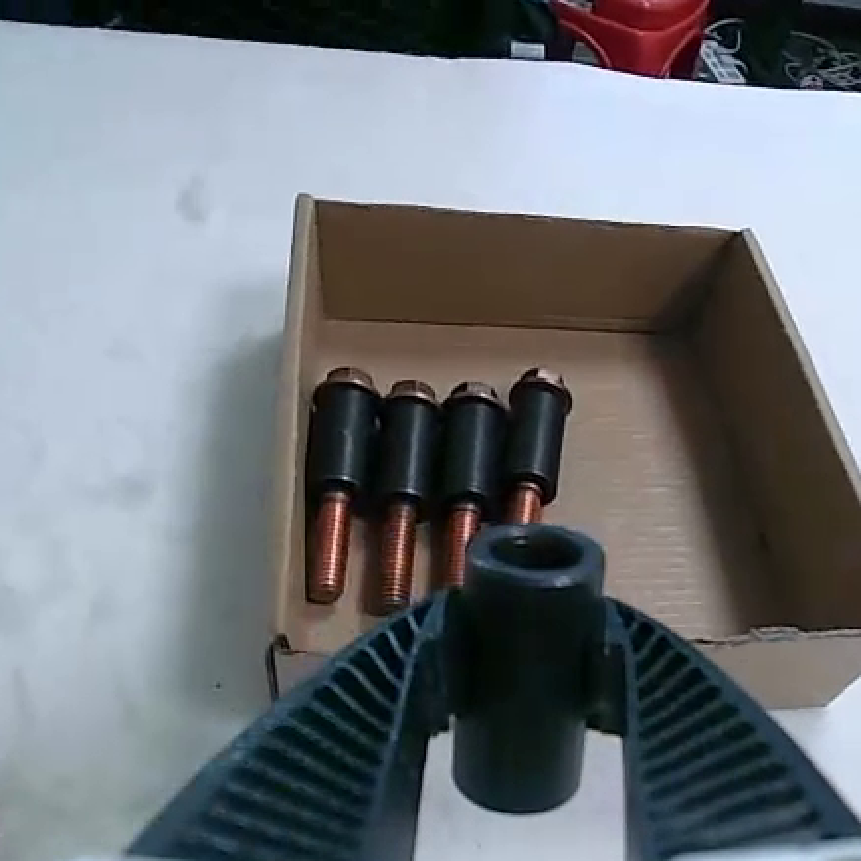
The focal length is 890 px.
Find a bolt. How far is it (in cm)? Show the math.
Location: (537, 396)
Edge pixels: (508, 444), (561, 448)
Apparent size = √((561 - 508)² + (448 - 444)²) = 53 px
Physical size ≈ 1.6 cm
Distance from the camera = focal length · physical size / apparent size = 890 · 1.6 / 53 = 26.9 cm
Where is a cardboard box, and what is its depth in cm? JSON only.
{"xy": [709, 470], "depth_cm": 29.5}
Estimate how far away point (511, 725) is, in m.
0.13
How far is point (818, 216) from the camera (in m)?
0.41
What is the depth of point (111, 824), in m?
0.20
